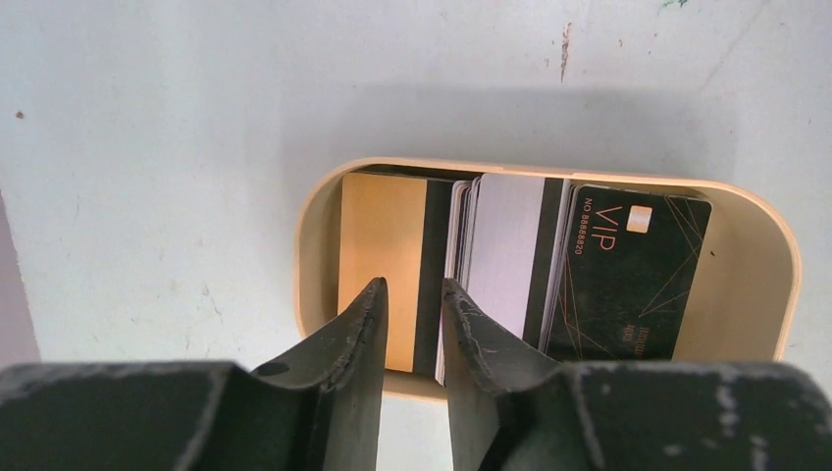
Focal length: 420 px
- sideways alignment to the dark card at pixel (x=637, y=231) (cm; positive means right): 9.2
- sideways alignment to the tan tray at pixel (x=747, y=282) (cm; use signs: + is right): 13.5
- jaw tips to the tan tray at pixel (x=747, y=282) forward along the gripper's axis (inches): 0.5
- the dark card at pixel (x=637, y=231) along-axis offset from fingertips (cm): 3.0
